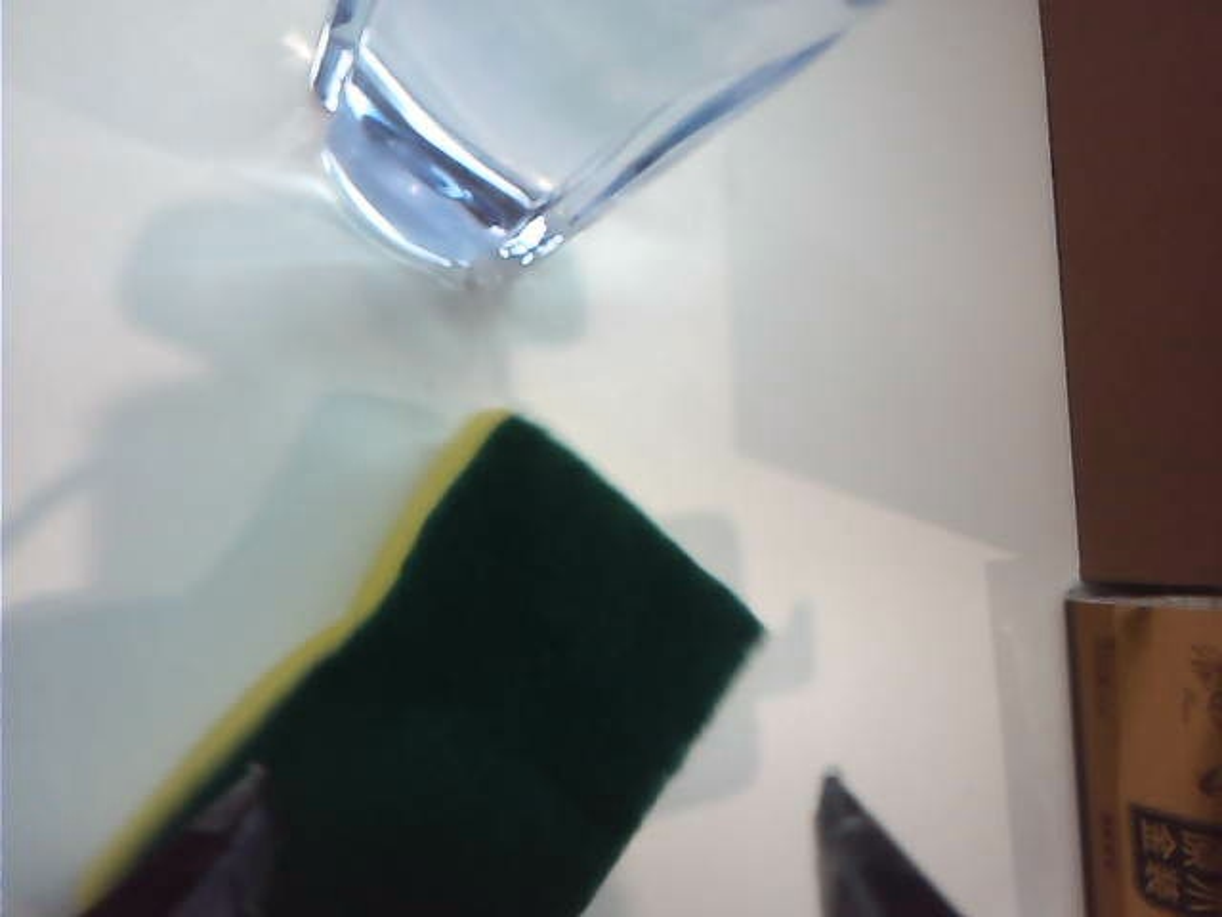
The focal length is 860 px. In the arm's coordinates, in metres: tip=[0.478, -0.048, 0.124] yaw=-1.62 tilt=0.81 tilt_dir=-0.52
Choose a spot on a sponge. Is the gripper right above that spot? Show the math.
Sponge: at (499, 669)
Where the gripper would land: (395, 729)
Gap right in the image ≈ 0.019 m
Gap up in the image ≈ 0.011 m
Image right, in the arm's axes = (cos(yaw), sin(yaw)) = (cos(-1.62), sin(-1.62)) = (-0.049, -0.999)
Image up, in the arm's axes = (-sin(yaw), cos(yaw)) = (0.999, -0.049)
Move = gap right × image right + gap up × image up = 0.019 × (-0.049, -0.999) + 0.011 × (0.999, -0.049) = (0.010, -0.020) m
Target = tip + move = (0.478, -0.048) + (0.010, -0.020) = (0.488, -0.068) m
Length of the move = √(0.010² + (-0.020)²) = 0.022 m
Lined up (within 0.02 m)? 0.022 ≥ 0.02, so no
